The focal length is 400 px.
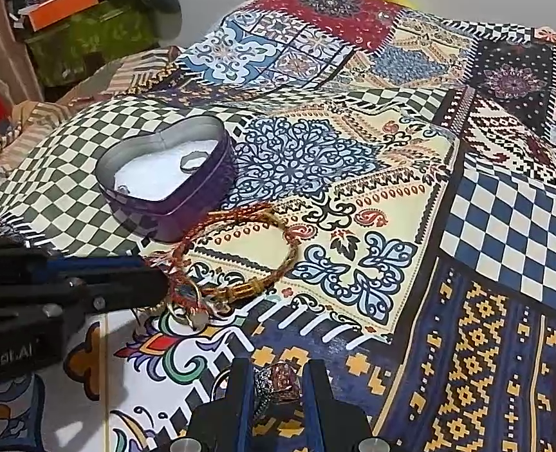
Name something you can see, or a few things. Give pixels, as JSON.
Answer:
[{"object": "stone-set ring", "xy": [278, 384]}]

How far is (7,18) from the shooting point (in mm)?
1319

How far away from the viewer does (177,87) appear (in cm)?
44.5

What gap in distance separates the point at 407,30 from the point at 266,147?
47.0 cm

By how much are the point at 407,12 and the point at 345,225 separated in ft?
1.976

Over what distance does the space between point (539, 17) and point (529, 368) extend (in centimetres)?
134.3

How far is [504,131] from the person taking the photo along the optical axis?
35.1 cm

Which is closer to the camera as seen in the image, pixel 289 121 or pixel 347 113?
pixel 289 121

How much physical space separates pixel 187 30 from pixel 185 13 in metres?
0.089

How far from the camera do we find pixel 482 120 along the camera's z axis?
0.364 metres

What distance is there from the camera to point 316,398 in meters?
0.095

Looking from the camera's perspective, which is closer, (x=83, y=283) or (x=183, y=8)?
(x=83, y=283)

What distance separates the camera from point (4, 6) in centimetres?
129.4

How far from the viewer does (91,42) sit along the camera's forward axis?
1.351 metres

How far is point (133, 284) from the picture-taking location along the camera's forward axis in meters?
0.162

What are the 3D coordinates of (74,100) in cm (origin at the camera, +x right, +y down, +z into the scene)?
(-60.2, -39.5, 104.6)

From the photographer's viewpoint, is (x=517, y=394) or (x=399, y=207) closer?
(x=517, y=394)

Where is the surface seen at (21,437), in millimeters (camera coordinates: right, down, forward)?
(-103, 80, 117)
